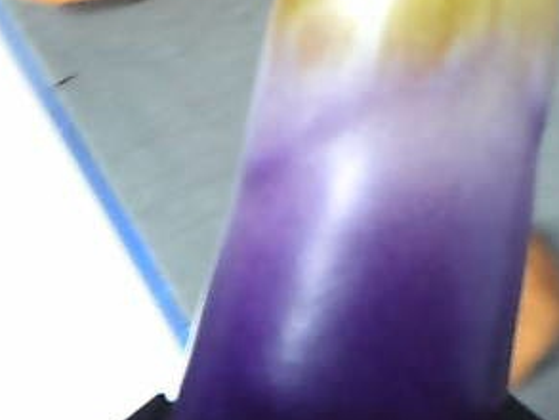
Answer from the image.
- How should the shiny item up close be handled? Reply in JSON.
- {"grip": "gentle but firm", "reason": "smooth, glossy surface may slip", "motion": "slow and steady"}
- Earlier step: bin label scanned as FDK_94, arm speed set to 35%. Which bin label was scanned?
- The scanned bin label was FDK_94.
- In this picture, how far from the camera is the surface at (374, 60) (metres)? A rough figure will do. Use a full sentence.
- Relative to the camera, the surface at (374, 60) sits at a depth of 0.10 m.
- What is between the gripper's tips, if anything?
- A shiny purple object, apparently held
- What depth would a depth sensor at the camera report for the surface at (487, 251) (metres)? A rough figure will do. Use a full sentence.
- The surface at (487, 251) lies at roughly 0.10 m from the camera.
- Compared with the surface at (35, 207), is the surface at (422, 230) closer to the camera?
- Yes.
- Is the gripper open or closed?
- Open, with its tips apart
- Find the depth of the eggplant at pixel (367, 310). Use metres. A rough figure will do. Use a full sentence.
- The eggplant at pixel (367, 310) appears at a camera distance of 0.09 m.
